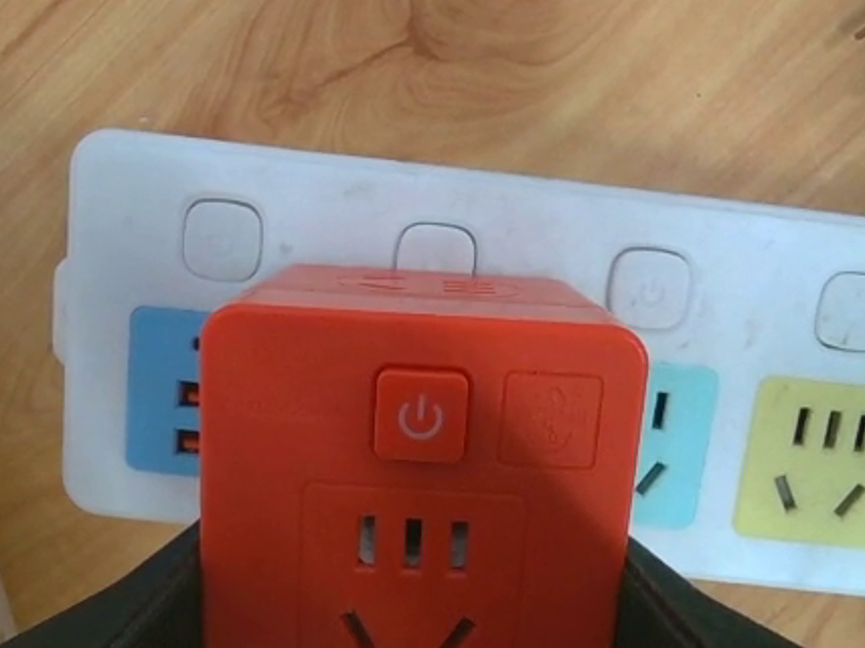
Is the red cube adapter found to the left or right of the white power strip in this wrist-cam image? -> left
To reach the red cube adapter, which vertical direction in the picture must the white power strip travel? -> down
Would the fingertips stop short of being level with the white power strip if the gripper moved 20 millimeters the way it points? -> yep
